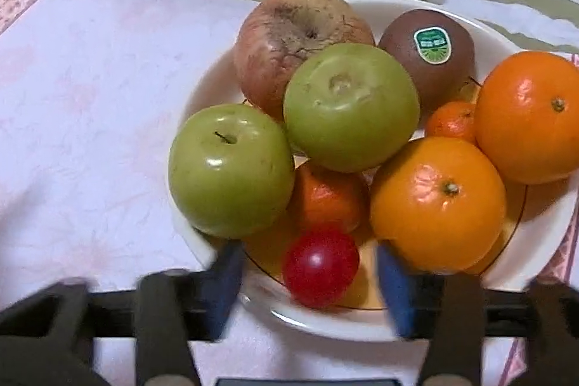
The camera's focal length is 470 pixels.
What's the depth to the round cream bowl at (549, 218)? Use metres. 0.187
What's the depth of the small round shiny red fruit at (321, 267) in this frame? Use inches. 6.5
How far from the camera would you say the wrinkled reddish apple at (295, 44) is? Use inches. 8.4
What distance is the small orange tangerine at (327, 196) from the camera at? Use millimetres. 197
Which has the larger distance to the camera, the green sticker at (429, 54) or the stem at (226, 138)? green sticker
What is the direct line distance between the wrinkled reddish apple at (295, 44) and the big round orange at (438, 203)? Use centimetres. 9.6
